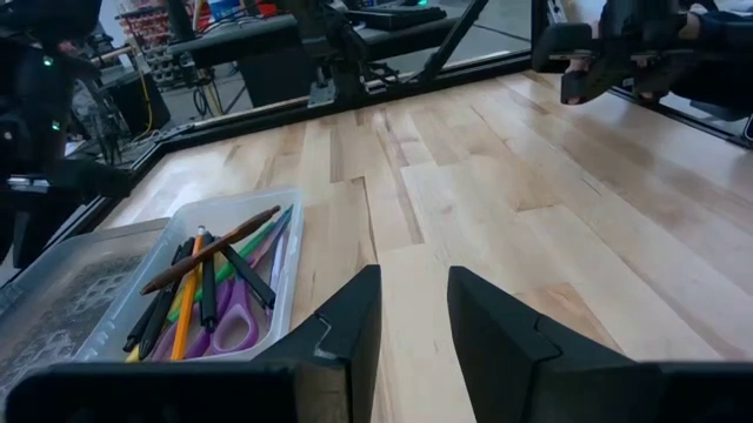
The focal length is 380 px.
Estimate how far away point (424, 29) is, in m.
0.977
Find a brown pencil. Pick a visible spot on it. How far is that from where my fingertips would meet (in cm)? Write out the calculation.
Where the fingertips would meet: at (415, 281), depth: about 11.0 cm
Brown pencil: at (173, 274), depth: about 32.4 cm
Ahead = object depth - fingertip depth = 32.4 - 11.0 = 21.4 cm
Right of the fingertips: about -18.7 cm
Down from the fingertips: about 3.2 cm
Distance = sqrt(ahead^2 + right^2 + down^2) = sqrt(21.4^2 + (-18.7)^2 + 3.2^2) = 28.6 cm
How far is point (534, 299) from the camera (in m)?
0.268
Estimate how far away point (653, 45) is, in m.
0.352
